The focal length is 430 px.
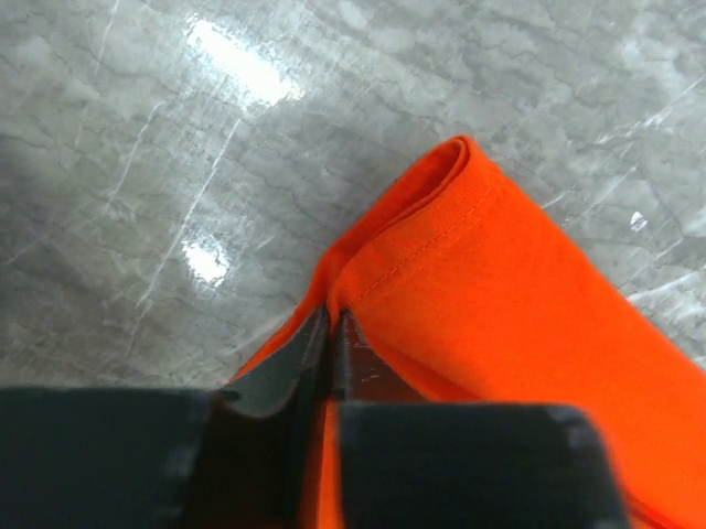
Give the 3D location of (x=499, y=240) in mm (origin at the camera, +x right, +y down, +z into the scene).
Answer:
(51, -9, 149)

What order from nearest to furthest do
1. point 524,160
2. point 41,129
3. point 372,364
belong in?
point 372,364, point 41,129, point 524,160

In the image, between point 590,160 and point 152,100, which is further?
point 590,160

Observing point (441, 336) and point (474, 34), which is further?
point (441, 336)

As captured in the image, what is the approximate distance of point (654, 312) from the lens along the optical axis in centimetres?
17.2

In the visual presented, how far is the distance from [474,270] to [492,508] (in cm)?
12.9

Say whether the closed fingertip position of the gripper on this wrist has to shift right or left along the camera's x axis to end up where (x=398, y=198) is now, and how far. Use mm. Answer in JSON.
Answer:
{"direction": "right", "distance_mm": 21}

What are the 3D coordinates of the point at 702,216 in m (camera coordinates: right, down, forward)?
(0.134, -0.019, 0.163)

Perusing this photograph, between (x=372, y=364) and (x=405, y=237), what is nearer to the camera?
(x=372, y=364)

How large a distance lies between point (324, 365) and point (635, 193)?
0.133 metres

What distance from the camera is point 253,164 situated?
13.7 cm

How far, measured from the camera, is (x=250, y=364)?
15.4 cm

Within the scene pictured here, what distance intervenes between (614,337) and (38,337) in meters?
0.210

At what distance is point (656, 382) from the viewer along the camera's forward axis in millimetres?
176

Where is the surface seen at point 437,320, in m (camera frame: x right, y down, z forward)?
(0.031, 0.019, 0.157)

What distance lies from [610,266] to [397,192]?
0.090m

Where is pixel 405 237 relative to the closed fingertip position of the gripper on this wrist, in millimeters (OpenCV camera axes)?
(24, -28, -3)

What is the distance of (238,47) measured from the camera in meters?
0.127

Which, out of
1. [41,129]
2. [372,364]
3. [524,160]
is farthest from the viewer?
[524,160]

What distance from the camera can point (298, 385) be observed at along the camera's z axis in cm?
8.2

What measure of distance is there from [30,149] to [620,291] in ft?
0.688

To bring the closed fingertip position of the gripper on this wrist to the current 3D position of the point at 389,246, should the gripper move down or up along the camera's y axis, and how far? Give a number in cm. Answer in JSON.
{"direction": "up", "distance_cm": 2.5}

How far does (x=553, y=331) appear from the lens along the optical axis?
16.4 centimetres

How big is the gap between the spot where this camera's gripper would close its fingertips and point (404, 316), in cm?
2.5

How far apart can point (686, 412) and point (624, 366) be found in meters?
0.041

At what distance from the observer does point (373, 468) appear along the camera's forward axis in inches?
1.19

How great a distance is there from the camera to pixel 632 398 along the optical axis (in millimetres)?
177
